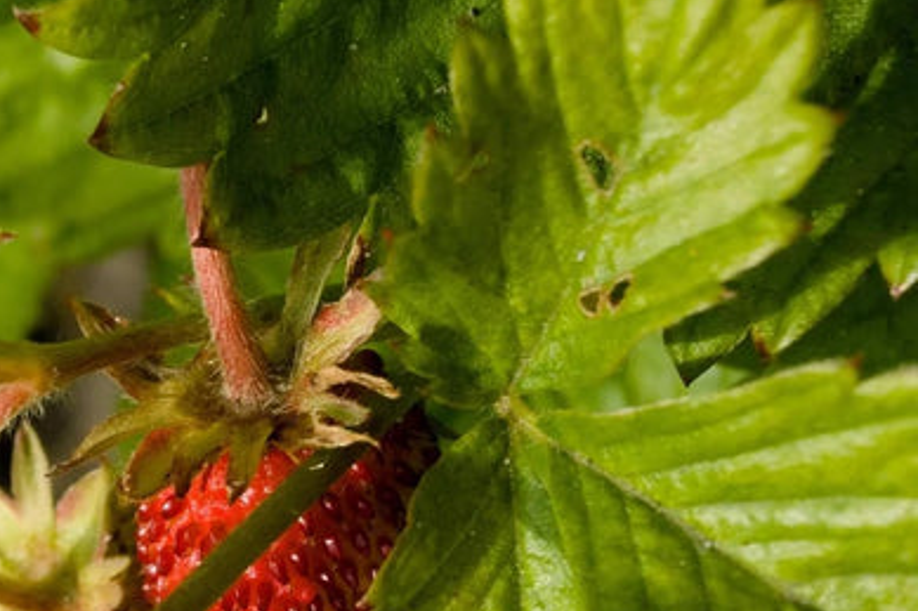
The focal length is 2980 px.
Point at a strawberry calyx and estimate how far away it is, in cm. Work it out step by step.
Pixel: (246, 373)
Edges: (67, 463), (366, 296)
Apparent size = √((366 − 67)² + (463 − 296)²) = 342 px
Real size ≈ 1.4 cm
Distance from the camera = focal length × real size / apparent size = 2980 × 1.4 / 342 = 12.2 cm
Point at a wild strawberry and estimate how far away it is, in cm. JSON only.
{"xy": [282, 576], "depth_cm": 12.1}
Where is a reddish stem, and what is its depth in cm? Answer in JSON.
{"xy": [225, 307], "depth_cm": 11.7}
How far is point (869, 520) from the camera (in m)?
0.11
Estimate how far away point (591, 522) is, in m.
0.11
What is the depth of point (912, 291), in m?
0.12
